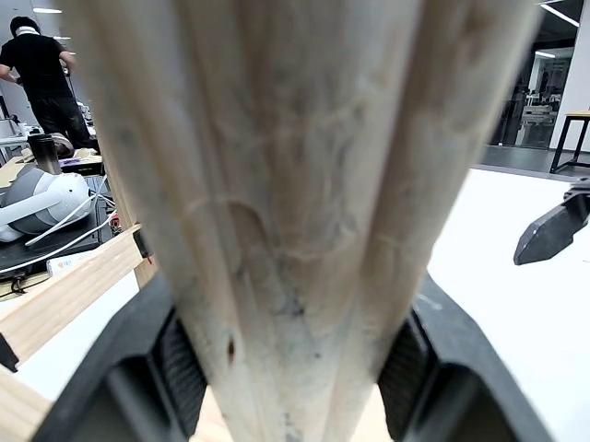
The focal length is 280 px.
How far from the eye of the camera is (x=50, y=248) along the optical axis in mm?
471

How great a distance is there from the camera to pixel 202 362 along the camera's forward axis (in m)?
0.07

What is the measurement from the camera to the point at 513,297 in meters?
0.34

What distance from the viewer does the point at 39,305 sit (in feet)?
0.46

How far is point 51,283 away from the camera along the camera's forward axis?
147 mm

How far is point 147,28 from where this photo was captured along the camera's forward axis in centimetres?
3.2

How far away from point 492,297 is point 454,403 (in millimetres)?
361

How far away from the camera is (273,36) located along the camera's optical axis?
0.03 m

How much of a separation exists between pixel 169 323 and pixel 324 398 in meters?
0.04

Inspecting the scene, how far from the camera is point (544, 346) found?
26.9 centimetres

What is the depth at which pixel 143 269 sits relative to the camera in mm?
228

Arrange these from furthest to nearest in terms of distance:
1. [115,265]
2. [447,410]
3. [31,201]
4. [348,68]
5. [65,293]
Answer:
[31,201] > [115,265] > [65,293] > [447,410] > [348,68]

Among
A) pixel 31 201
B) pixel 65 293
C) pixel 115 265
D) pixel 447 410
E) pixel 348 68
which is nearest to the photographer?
pixel 348 68

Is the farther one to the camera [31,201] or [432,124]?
[31,201]

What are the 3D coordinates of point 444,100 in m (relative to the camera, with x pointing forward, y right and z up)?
(0.037, 0.020, 0.017)

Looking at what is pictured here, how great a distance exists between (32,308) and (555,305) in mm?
470

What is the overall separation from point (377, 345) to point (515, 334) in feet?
1.03

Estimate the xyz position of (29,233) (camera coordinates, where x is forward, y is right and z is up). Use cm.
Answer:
(47.9, -45.3, -0.9)

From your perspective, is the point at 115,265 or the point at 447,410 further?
the point at 115,265

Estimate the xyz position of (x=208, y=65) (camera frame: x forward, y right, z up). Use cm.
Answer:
(3.4, -1.0, 2.0)

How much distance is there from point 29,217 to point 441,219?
64.0cm

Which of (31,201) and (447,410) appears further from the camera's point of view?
(31,201)
